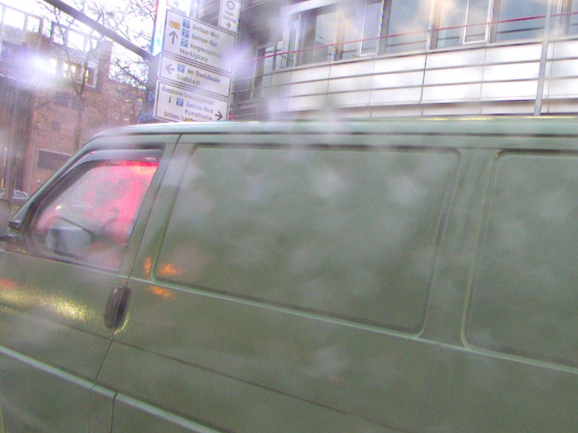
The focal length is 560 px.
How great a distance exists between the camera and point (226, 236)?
2.04 metres

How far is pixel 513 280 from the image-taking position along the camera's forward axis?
137cm

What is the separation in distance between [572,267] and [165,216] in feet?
4.98

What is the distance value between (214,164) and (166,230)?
294mm

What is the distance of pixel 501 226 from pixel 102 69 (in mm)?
16097

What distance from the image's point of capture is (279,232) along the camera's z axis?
1.73 meters

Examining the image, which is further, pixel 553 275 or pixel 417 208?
pixel 417 208

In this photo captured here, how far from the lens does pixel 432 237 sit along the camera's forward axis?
4.55 feet

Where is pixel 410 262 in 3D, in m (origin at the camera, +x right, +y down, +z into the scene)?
(0.30, 0.11, 1.39)

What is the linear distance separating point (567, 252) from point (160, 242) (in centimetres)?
149

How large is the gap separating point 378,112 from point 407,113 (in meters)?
0.10

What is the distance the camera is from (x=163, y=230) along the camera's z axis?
2210 mm

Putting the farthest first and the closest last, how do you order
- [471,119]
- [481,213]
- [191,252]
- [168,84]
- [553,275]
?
[168,84] → [191,252] → [471,119] → [481,213] → [553,275]

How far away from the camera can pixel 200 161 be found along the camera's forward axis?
2.22 m

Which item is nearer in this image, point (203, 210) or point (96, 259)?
point (203, 210)

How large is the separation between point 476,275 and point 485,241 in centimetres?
15

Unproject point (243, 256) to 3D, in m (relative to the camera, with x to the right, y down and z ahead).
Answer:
(-0.14, 0.13, 1.85)

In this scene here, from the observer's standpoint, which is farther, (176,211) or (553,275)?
(176,211)

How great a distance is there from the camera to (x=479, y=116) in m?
1.61

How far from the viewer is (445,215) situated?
1.38 meters

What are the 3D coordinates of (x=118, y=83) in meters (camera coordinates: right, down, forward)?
(-4.40, -3.35, 16.15)

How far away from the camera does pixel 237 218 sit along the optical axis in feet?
6.52

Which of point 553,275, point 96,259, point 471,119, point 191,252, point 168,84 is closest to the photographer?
point 553,275
